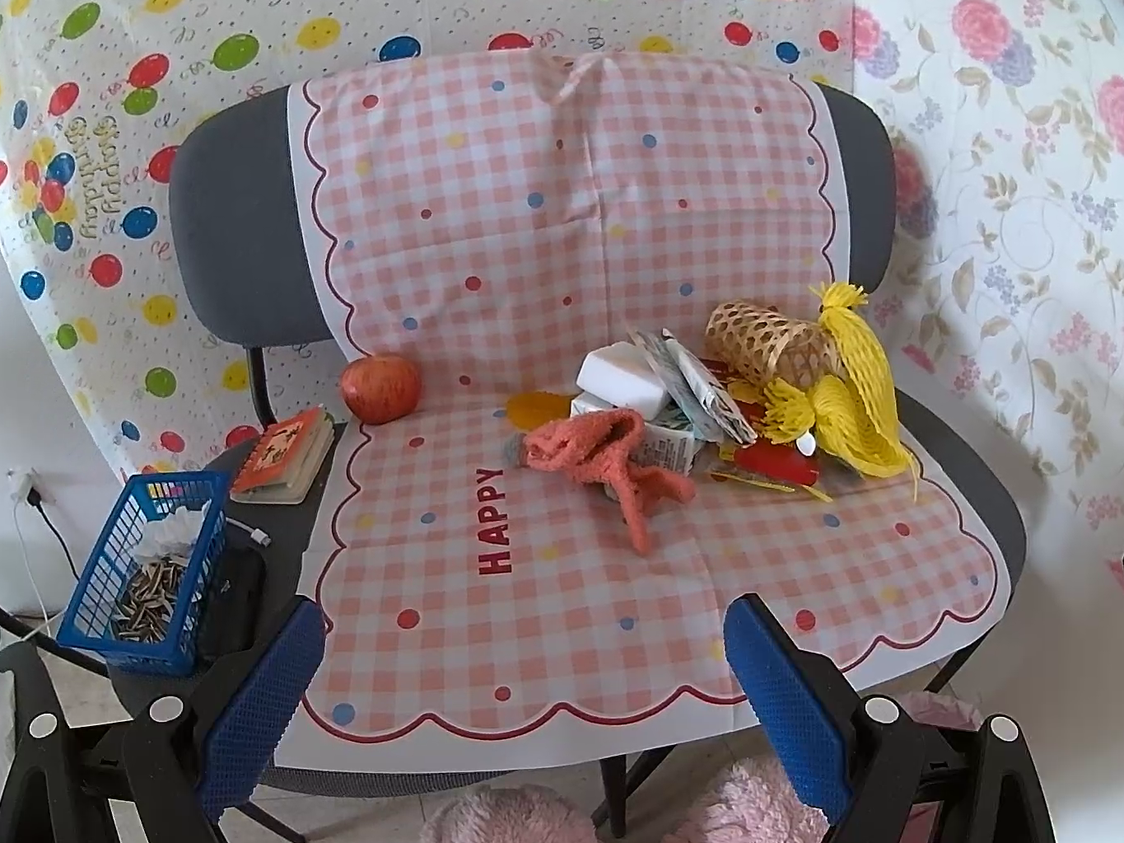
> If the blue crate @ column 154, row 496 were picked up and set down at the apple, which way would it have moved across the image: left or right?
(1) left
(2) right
2
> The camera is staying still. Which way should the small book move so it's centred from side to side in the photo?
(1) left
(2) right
2
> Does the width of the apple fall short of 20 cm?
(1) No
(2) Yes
2
